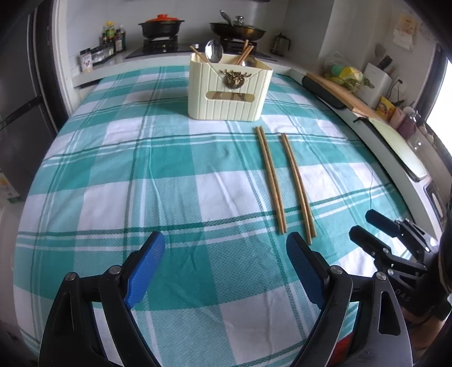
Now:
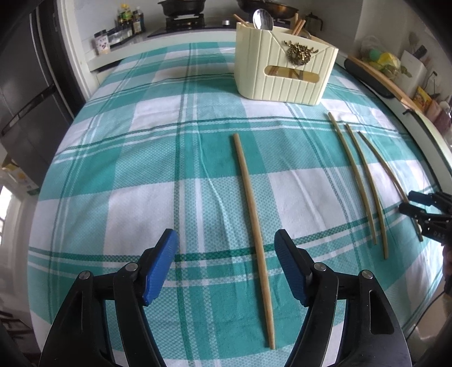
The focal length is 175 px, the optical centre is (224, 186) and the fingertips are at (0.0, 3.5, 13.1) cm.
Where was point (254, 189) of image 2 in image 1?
[183, 186]
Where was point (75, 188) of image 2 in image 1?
[60, 185]
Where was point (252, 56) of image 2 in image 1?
[195, 84]
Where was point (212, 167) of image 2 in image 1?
[156, 171]
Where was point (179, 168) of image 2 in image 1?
[133, 172]
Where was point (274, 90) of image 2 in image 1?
[215, 111]
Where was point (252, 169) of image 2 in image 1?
[184, 172]
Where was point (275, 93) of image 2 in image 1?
[216, 113]
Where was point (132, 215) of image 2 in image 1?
[99, 203]
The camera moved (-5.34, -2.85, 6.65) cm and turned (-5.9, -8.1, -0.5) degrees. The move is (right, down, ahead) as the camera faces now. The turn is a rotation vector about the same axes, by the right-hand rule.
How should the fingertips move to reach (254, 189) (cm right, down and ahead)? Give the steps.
Same point in image 1: (183, 186)
Lens distortion: small
With the camera's turn undone = (183, 186) rotated by (5.9, 8.1, 0.5) degrees = (208, 168)
Parallax in x = 208 − 254 = -46 px
Pixels from centre = 208 − 224 = -16 px
Depth = (focal length × move right − pixels from centre × move ahead) / parallax = (175 × (-5.34) − (-16) × 6.65) / (-46) = (-934.5 − (-106.4)) / (-46) = -828.1 / (-46) = 18.0 cm
Right of the camera = (x − centre x) × depth / focal length = (254 − 224) × 18.0 / 175 = 3.1 cm
Down from the camera = (y − centre y) × depth / focal length = (189 − 186) × 18.0 / 175 = 0.3 cm
Offset = (right, down, depth) − fingertips = (3.1, 0.3, 18.0) − (0.0, 3.5, 13.1) = (3.1, -3.2, 4.9) cm
Is that point where the fingertips would close? no
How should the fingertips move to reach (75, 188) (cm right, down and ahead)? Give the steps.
Same point in image 1: (60, 185)
Lens distortion: too large to triangulate
Depth ≈ 17.0 cm
Right of the camera ≈ -19.8 cm
Down from the camera ≈ 0.2 cm
Offset = (right, down, depth) − fingertips = (-19.8, 0.2, 17.0) − (0.0, 3.5, 13.1) = (-19.8, -3.3, 3.9) cm
Is that point where the fingertips would close? no
